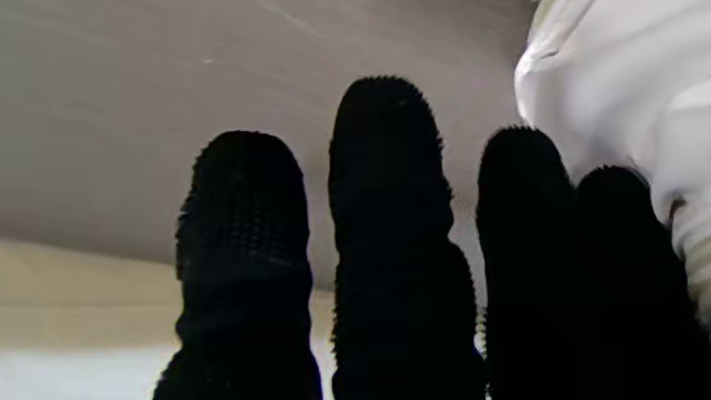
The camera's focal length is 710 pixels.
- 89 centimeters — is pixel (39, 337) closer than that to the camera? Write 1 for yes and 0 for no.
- 1
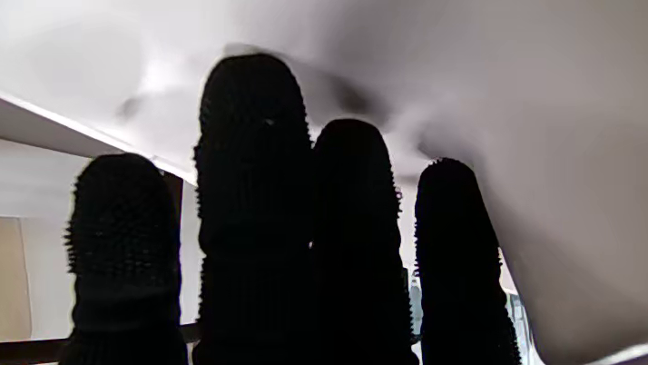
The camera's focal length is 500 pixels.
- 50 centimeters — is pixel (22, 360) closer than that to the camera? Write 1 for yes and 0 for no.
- 1
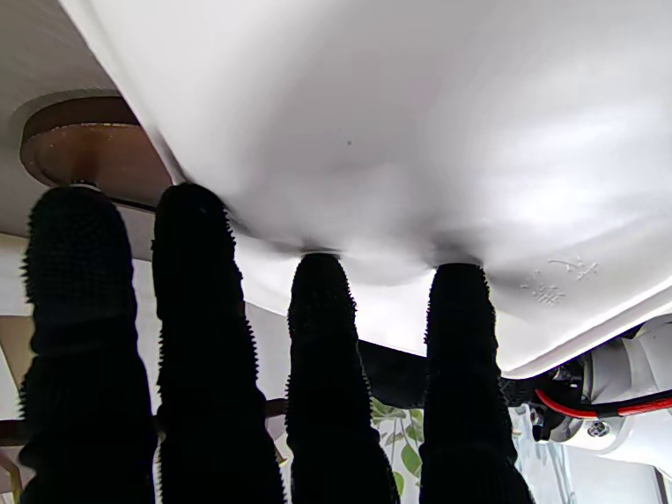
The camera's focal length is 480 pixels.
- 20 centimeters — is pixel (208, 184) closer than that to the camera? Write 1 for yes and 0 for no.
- 1
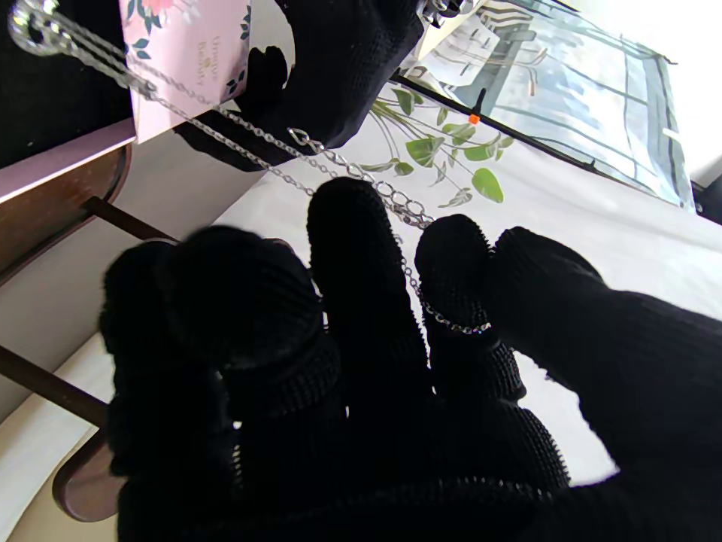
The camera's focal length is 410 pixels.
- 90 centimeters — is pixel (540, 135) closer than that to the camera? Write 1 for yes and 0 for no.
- 0
